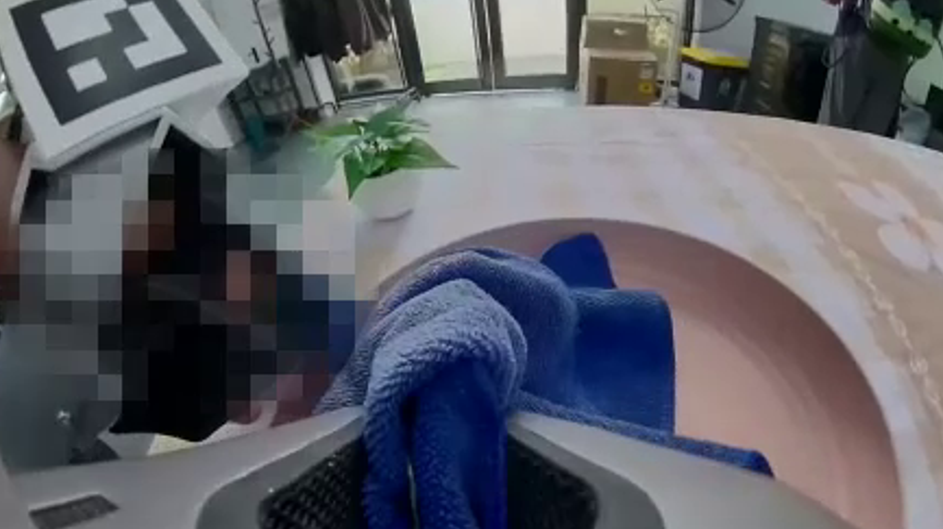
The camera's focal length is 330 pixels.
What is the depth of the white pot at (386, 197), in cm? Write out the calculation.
Physical size ≈ 4.7 cm
Edge pixels: (356, 194), (417, 194)
Apparent size = 417 - 356 = 61 px
Depth = focal length · physical size / apparent size = 330 · 4.7 / 61 = 25.4 cm
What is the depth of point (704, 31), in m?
1.759
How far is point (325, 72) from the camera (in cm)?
325.9
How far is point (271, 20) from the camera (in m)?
2.637
